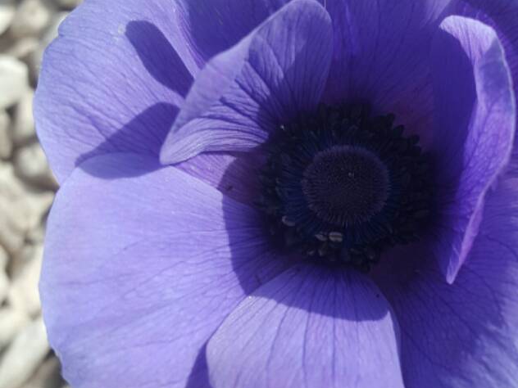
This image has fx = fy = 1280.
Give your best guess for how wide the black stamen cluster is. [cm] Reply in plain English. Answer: Around 2.4 cm, I'd say.
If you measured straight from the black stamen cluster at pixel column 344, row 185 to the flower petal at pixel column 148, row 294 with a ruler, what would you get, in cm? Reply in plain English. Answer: They're about 3.9 cm apart.
